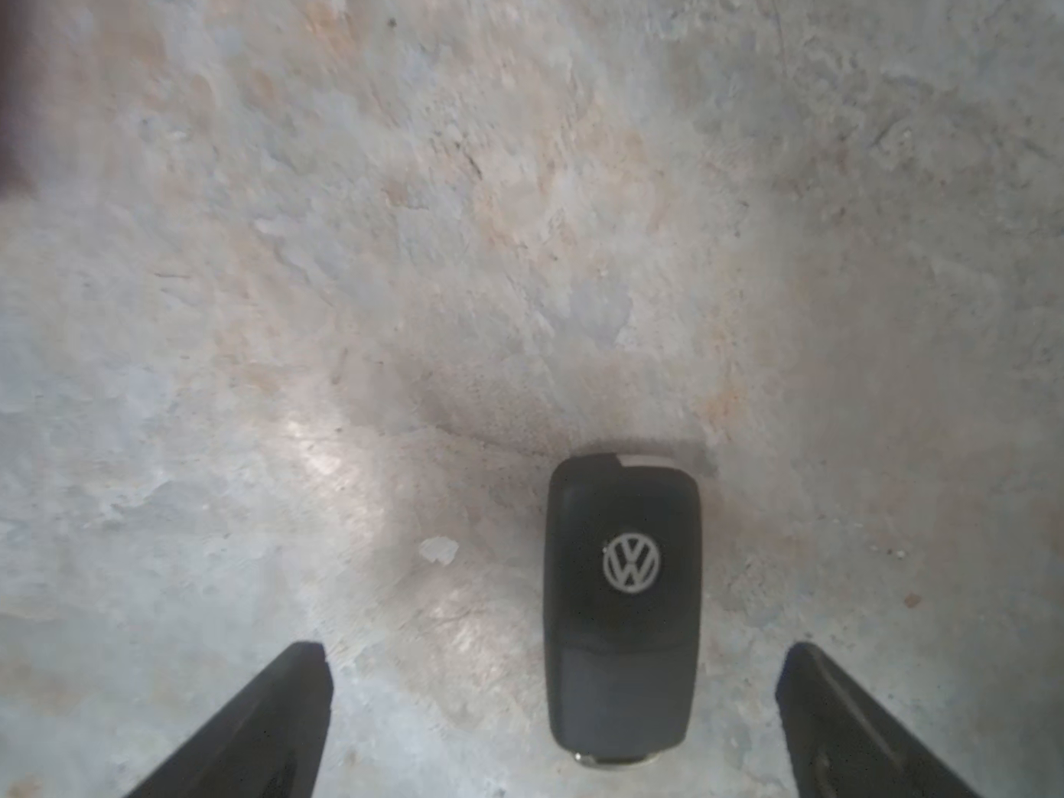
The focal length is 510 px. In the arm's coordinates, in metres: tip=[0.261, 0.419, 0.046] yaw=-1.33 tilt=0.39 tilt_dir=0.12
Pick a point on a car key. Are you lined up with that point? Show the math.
Car key: pixel (621, 612)
Spot straight below the gripper: (550, 608)
Offset right in the picture ≈ 0.015 m
Offset up in the picture ≈ -0.001 m
Picture right, in the arm's axes = (cos(yaw), sin(yaw)) = (cos(-1.33), sin(-1.33)) = (0.238, -0.971)
Picture up, in the arm's axes = (-sin(yaw), cos(yaw)) = (0.971, 0.238)
Move = offset right × picture right + offset up × picture up = 0.015 × (0.238, -0.971) + (-0.001) × (0.971, 0.238) = (0.003, -0.015) m
Target = tip + move = (0.261, 0.419) + (0.003, -0.015) = (0.264, 0.404) m
Length of the move = √(0.003² + (-0.015)²) = 0.015 m
Lined up (within 0.02 m)? 0.015 < 0.02, so yes
